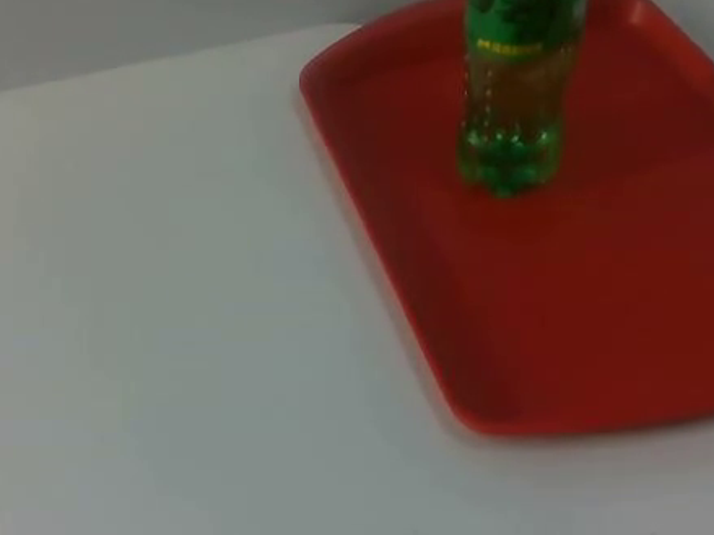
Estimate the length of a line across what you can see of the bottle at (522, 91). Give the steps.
Real span ≈ 5.4 cm
Edge pixels: (465, 89), (564, 94)
Span in the image = √((564 - 465)² + (94 - 89)²) = 99 px
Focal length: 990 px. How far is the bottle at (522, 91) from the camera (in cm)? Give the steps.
Distance from the camera = focal length × real span / span in the image = 990 × 5.4 / 99 = 54.0 cm
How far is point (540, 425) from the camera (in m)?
0.473
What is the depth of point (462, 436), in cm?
49.5
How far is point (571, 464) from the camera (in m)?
0.478
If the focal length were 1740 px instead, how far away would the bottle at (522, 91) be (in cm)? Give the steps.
Distance from the camera = focal length × real span / span in the image = 1740 × 5.4 / 99 = 94.9 cm
